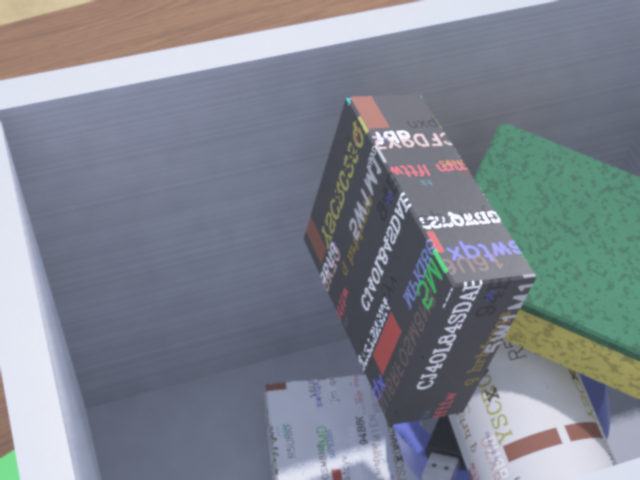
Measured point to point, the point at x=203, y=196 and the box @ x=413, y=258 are 12 centimetres apart.
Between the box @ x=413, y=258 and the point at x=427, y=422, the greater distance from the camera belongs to the point at x=427, y=422.
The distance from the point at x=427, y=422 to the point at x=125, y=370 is 15 centimetres.
